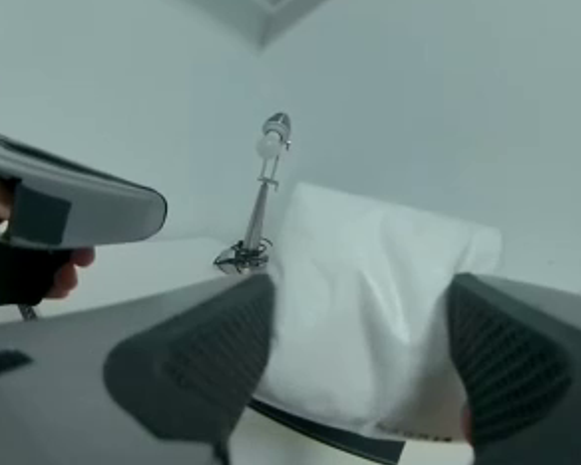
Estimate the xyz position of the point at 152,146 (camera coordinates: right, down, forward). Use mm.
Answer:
(-400, -223, 824)

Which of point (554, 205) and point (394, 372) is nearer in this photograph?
point (394, 372)

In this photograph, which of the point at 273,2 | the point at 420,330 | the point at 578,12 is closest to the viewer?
the point at 420,330

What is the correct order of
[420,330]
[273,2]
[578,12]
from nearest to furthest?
[420,330]
[578,12]
[273,2]

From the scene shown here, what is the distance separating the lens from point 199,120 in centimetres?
91.1

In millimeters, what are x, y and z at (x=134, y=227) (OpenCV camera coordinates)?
(-75, 1, 145)

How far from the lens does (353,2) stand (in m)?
0.753

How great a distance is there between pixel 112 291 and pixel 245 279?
1.865ft

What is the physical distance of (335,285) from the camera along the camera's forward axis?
0.124m

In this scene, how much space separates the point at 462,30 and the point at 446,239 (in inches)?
31.61

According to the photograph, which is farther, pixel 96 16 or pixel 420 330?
pixel 96 16

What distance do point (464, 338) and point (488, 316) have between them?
21mm

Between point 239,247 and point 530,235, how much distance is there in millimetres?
731

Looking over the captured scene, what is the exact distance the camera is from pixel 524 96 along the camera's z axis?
526 mm

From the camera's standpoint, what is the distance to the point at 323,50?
827 mm

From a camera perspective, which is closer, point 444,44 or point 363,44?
point 444,44

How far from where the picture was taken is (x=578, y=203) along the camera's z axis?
49.7 centimetres

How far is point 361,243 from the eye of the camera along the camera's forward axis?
0.123 m

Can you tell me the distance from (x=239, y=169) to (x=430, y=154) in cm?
64.0

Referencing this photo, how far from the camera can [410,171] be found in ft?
2.340

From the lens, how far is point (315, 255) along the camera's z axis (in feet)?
0.418

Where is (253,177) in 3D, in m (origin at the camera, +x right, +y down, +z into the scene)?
(-0.124, -0.176, 1.004)

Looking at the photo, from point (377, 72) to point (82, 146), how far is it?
0.806m
